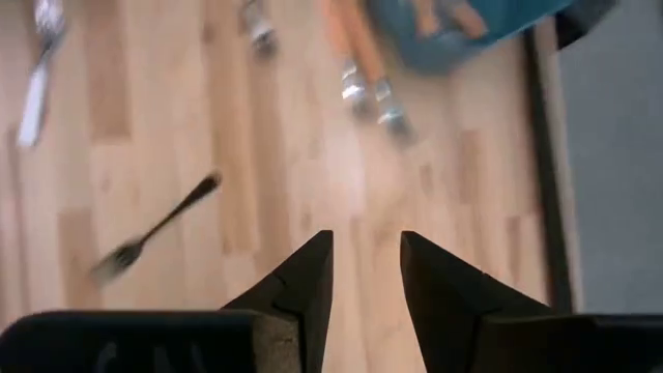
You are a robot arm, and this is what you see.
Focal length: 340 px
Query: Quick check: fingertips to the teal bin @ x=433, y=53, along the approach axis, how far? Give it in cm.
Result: 34.3 cm
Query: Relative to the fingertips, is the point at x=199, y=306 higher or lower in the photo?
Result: lower
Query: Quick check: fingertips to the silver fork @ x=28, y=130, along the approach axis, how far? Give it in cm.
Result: 27.0 cm
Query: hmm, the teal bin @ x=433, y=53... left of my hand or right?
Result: right
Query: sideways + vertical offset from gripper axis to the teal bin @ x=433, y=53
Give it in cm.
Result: 10.9 cm right, then 6.6 cm up
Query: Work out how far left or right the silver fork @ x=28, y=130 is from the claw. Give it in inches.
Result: 13.8 in left
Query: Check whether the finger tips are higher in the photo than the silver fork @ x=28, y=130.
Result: no
